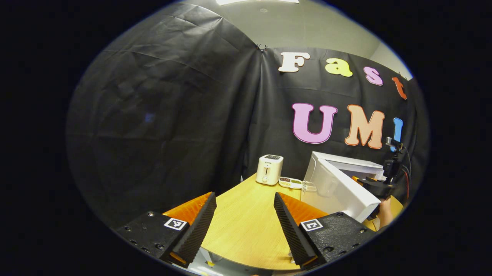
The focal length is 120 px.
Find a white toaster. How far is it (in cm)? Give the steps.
Position in the image: (269, 169)
Endpoints: (257, 167), (281, 171)
Size in the image = √((281 - 257)² + (171 - 167)²) = 24 px
Actual size ≈ 12.7 cm
Distance from the camera = focal length · actual size / size in the image = 120 · 12.7 / 24 = 63.5 cm
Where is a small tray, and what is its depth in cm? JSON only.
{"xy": [291, 182], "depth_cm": 64.5}
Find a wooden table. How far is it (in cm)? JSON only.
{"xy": [246, 226], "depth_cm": 27.1}
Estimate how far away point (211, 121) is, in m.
0.56
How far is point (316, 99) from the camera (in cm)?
68.9
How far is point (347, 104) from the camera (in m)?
0.57
